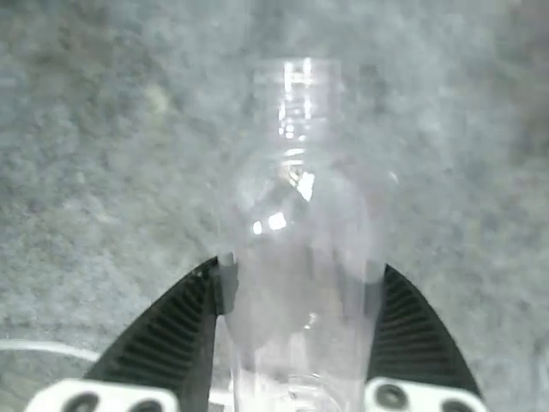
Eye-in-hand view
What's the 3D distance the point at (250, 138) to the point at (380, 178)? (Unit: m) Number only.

0.044

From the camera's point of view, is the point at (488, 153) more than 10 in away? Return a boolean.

False

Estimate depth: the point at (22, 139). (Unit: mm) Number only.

125

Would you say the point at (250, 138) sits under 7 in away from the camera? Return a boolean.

True

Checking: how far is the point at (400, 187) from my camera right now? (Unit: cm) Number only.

13.0

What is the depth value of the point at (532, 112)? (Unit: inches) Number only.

4.8

